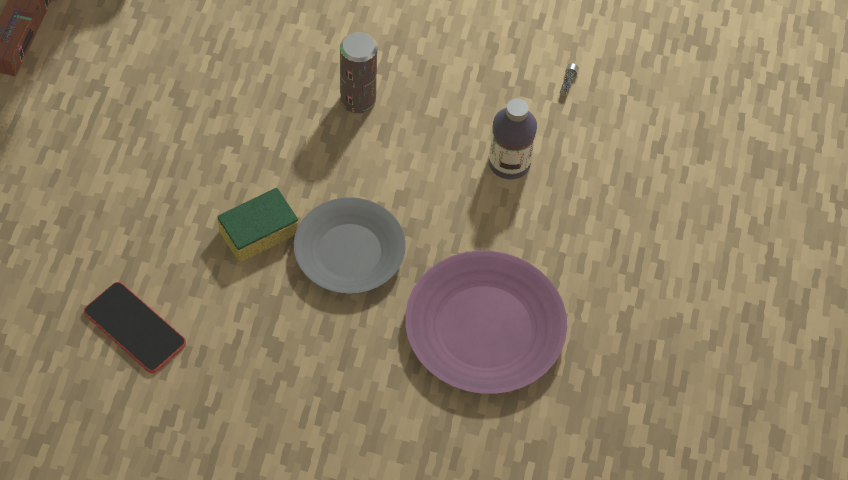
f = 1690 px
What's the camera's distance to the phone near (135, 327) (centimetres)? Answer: Approximately 229 cm.
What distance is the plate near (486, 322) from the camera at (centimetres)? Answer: Roughly 232 cm.
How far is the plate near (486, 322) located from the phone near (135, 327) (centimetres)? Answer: It comes to 48 cm.
